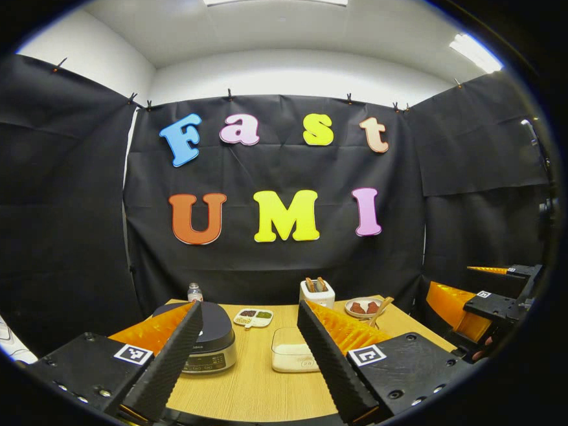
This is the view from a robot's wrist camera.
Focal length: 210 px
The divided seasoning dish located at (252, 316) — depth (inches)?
29.7 in
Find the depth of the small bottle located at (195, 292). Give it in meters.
0.705 m
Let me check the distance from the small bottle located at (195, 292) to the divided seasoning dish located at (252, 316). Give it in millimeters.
264 mm
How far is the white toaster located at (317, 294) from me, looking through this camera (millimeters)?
710 mm
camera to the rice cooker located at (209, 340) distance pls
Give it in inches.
13.4 in
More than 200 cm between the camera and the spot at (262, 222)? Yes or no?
No
